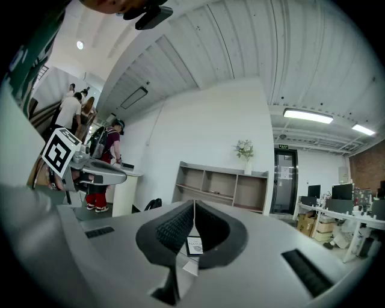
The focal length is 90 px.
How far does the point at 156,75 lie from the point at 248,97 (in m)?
1.832

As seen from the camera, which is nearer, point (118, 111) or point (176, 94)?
point (176, 94)

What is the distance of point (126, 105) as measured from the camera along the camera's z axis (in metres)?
1.895

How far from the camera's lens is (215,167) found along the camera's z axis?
1001mm

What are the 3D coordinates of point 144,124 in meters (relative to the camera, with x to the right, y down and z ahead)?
(-1.263, -0.791, 2.130)

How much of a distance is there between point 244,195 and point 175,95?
231.7cm

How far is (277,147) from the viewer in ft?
7.284

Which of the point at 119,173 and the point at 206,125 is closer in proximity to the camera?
the point at 119,173

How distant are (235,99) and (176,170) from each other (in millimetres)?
1348

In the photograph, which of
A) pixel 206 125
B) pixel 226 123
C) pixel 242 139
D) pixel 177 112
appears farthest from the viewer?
pixel 177 112

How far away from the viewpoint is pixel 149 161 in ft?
5.187

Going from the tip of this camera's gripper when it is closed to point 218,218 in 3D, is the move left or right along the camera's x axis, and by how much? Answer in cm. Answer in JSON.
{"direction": "right", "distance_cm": 2.8}

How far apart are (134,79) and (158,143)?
5.640 feet

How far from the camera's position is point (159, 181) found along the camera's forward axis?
133.0cm

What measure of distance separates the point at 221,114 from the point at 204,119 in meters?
0.252

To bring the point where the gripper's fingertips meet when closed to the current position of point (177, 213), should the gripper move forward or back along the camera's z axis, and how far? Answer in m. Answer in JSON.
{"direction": "back", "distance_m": 0.034}

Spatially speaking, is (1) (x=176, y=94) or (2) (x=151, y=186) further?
(1) (x=176, y=94)

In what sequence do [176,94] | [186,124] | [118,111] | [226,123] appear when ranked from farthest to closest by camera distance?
[118,111] > [176,94] > [186,124] > [226,123]

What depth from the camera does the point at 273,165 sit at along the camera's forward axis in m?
0.723

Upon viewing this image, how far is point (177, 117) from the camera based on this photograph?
1584 millimetres

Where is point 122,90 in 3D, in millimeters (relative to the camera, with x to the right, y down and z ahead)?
(-1978, -1759, 1812)

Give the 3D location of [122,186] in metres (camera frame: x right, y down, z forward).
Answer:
(-0.992, 0.449, 1.043)

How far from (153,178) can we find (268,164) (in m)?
1.584

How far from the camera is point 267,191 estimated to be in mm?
589

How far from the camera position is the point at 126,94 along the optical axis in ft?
6.350

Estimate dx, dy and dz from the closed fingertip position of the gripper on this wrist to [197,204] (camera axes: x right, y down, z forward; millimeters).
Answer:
(11, 3, -13)

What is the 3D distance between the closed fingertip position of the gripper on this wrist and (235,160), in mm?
934
